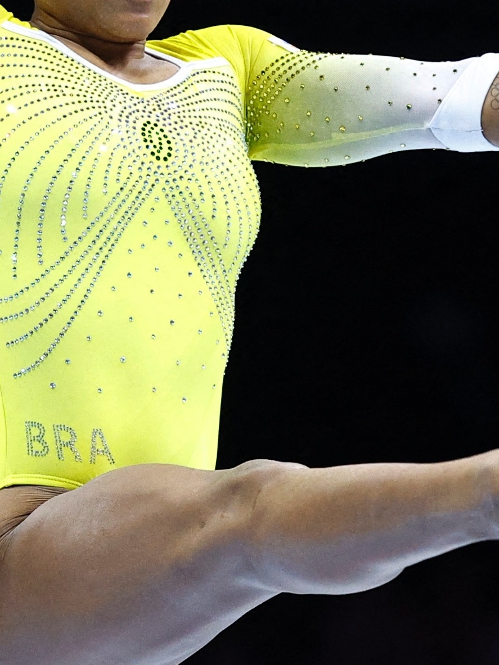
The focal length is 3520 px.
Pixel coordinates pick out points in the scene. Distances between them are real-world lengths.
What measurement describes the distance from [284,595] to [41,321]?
6.31 metres

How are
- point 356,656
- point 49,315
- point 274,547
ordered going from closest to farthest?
point 274,547 → point 49,315 → point 356,656

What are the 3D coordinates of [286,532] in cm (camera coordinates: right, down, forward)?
(4, 24, 416)

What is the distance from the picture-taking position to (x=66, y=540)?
4.72m

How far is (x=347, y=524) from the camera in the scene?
4054 millimetres

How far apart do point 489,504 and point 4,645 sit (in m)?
1.24

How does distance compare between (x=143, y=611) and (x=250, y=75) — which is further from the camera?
(x=250, y=75)

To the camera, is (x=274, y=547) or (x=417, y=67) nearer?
(x=274, y=547)

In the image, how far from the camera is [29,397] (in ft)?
17.5

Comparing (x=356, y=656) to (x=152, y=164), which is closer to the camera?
(x=152, y=164)

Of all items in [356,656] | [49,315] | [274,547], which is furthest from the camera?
[356,656]

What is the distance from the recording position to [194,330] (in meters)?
5.43

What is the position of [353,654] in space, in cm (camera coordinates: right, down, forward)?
(32, 101, 1108)

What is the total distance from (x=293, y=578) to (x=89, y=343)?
1.15 metres

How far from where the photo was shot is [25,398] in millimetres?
5353

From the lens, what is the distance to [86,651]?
4.75m

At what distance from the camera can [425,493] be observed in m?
3.95

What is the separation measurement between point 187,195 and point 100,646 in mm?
1024

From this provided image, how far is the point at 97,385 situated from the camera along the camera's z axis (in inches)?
208

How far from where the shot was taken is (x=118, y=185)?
541 cm

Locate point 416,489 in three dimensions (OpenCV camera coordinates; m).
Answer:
(0.19, 0.18, 3.97)

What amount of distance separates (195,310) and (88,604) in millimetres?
911

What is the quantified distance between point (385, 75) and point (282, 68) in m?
0.26
